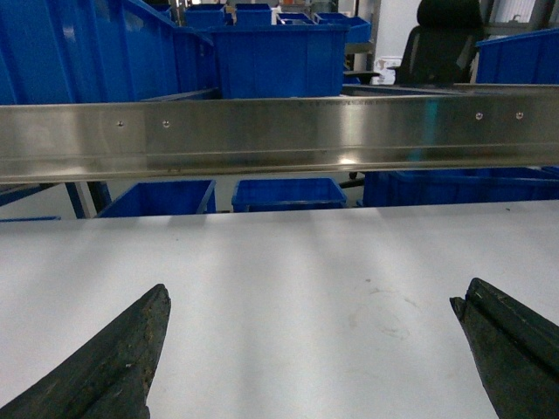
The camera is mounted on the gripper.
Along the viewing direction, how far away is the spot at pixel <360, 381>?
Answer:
306 millimetres
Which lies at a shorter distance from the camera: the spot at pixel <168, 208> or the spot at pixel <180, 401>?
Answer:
the spot at pixel <180, 401>
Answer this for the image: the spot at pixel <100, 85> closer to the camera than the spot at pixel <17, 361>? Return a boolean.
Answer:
false
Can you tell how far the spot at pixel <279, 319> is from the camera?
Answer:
368 millimetres
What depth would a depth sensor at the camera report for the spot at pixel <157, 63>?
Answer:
691 millimetres
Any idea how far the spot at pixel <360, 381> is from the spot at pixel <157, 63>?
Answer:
673 millimetres
